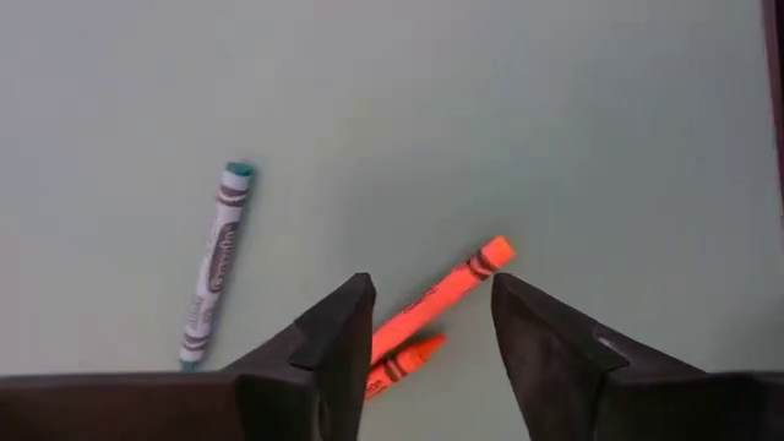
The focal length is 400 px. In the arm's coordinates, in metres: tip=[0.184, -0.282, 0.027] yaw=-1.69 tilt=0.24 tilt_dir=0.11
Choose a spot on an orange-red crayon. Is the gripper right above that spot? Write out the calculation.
Orange-red crayon: pixel (483, 263)
Where the gripper would land: (429, 269)
Gap right in the picture ≈ 0.018 m
Gap up in the picture ≈ 0.004 m
Picture right, in the arm's axes = (cos(yaw), sin(yaw)) = (cos(-1.69), sin(-1.69)) = (-0.119, -0.993)
Picture up, in the arm's axes = (-sin(yaw), cos(yaw)) = (0.993, -0.119)
Move = gap right × picture right + gap up × picture up = 0.018 × (-0.119, -0.993) + 0.004 × (0.993, -0.119) = (0.002, -0.018) m
Target = tip + move = (0.184, -0.282) + (0.002, -0.018) = (0.186, -0.300) m
Distance to move = √(0.002² + (-0.018)²) = 0.018 m
Lined up (within 0.02 m)? 0.018 < 0.02, so yes
